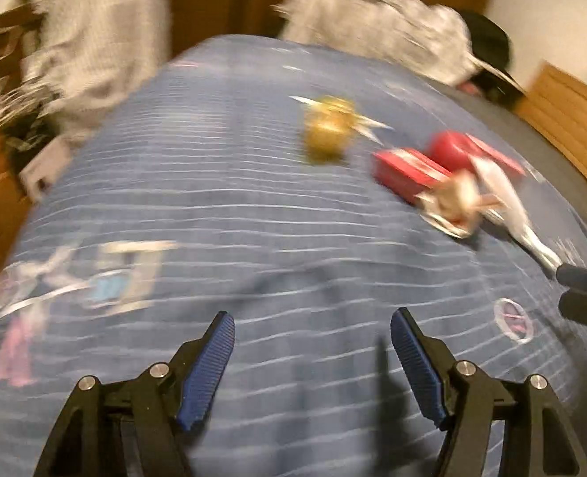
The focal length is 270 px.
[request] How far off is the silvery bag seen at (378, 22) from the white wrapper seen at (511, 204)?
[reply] About 1.448 m, straight-line.
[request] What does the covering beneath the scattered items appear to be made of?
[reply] Woven or quilted fabric
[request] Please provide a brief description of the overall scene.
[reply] A broad surface draped in a blue patterned cover has several small items scattered across it, including yellow, red, tan and white ones. Dark gripper parts extend into the view from the lower edge, and pale fabric is visible in the background. Parts of the image are blurred.
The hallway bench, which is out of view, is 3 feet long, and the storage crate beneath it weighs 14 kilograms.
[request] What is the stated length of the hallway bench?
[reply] 3 feet
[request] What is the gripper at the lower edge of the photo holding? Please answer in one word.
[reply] Nothing
